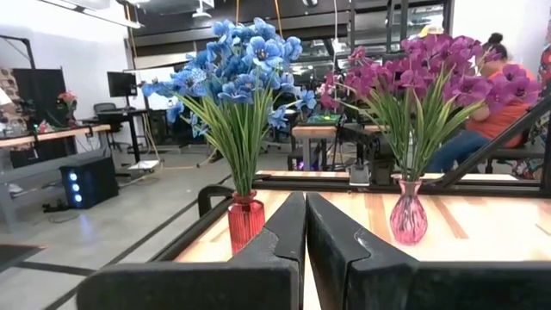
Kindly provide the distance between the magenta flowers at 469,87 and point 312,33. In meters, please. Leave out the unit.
4.624
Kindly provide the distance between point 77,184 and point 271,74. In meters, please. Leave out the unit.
3.422
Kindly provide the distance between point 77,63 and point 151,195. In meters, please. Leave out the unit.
2.439
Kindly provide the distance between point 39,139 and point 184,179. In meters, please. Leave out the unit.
1.634
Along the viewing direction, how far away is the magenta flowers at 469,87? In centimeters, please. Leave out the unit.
35.0
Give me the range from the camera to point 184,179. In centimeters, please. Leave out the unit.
385.7
